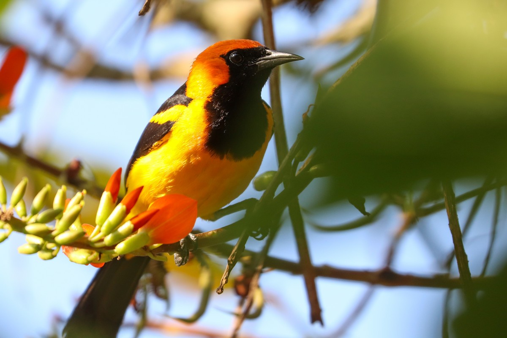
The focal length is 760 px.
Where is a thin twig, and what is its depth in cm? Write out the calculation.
Location: (458, 243)
Edges: (445, 180), (471, 305)
Apparent size = sqrt((471 - 445)^2 + (305 - 180)^2) = 128 px
True size: about 6.0 cm
Depth = focal length * true size / apparent size = 760 * 6.0 / 128 = 35.6 cm
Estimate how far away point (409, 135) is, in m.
0.282
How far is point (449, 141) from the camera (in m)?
0.280
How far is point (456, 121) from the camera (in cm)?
28.1
